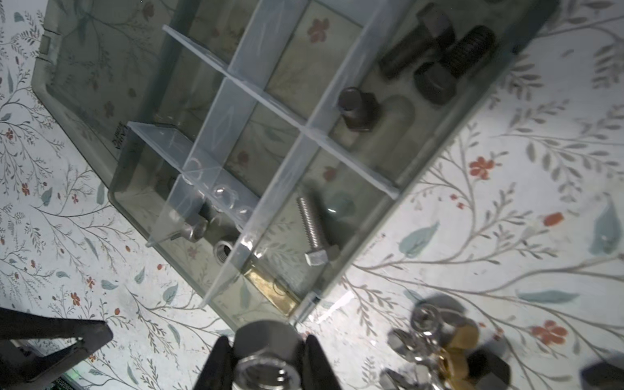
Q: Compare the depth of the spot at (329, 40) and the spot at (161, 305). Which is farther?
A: The spot at (161, 305).
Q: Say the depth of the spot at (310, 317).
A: 0.240 metres.
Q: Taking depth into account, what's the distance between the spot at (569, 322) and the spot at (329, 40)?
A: I'd say 0.231 metres.
